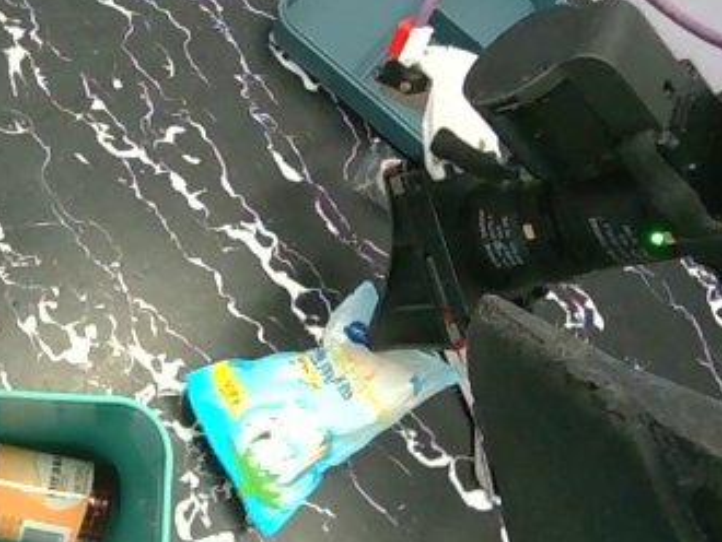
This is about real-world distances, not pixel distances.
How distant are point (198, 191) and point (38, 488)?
0.689 feet

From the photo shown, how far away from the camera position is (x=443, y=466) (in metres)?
0.535

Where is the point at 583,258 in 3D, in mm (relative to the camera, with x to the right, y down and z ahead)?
(97, -6, 404)

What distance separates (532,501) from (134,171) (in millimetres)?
425

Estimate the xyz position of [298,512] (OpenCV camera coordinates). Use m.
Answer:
(-0.036, 0.133, 0.486)

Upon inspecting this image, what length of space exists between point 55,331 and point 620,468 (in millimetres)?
407

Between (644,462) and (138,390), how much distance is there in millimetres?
405

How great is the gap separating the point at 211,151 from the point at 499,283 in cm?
20.5

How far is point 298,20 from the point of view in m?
0.598

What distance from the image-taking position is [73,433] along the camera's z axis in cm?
38.0

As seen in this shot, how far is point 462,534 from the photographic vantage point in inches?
20.69

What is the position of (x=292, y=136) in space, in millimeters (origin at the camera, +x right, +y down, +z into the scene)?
(-46, -89, 567)

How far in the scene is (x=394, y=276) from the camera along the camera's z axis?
0.483m

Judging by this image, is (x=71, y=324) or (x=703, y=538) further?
(x=71, y=324)

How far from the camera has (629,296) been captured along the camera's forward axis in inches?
25.37

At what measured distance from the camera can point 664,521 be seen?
0.091 metres

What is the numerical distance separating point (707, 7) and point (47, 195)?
55.7 centimetres

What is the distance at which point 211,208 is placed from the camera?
52.3cm

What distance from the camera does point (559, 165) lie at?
0.366 m

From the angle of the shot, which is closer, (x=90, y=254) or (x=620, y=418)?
(x=620, y=418)

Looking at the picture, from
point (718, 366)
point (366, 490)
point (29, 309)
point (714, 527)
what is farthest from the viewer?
point (718, 366)

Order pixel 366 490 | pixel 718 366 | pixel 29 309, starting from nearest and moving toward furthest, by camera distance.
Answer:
pixel 29 309
pixel 366 490
pixel 718 366
